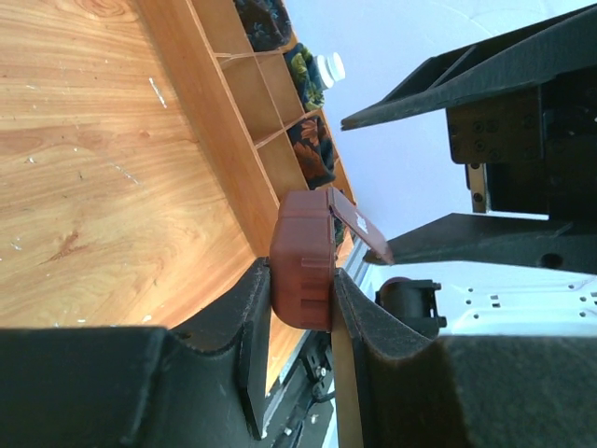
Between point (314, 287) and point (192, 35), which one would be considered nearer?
point (314, 287)

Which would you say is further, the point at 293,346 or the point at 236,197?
the point at 293,346

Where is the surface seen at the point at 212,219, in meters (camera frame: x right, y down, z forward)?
(-0.085, -0.007, 0.337)

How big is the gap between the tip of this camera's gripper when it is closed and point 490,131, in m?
0.13

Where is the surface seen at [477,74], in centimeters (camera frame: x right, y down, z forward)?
(7.0, -6.2, 14.6)

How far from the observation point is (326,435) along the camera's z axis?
431 millimetres

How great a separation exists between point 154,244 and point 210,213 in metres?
0.07

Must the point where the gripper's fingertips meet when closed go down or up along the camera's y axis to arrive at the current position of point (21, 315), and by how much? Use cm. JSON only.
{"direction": "down", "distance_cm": 2.6}

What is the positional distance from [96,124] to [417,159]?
59.6cm

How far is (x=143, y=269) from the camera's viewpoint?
255 millimetres

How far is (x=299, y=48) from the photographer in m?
0.47

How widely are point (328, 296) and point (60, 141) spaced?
19.9 cm

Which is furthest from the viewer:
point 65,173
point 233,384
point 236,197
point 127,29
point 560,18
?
point 236,197

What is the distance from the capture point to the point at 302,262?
0.12 m

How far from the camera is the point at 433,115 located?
26.75 inches

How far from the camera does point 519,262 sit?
164 millimetres

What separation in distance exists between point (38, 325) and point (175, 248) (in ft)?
0.36

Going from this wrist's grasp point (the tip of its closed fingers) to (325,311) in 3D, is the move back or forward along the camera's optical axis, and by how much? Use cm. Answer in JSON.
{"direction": "back", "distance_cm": 2.1}

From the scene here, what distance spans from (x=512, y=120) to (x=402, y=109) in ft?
0.22

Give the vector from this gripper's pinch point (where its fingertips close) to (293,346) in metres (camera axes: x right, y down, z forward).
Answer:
(-0.012, 0.119, 0.270)

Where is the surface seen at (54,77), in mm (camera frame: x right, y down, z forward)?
(-157, -94, 226)

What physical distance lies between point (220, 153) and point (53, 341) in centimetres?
32.5

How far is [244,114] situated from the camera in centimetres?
41.0

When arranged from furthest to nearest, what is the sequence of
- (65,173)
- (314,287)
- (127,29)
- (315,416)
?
1. (315,416)
2. (127,29)
3. (65,173)
4. (314,287)

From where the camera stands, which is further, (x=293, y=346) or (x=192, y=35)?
(x=293, y=346)

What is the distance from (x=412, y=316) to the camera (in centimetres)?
43.3

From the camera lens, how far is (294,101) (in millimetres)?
469
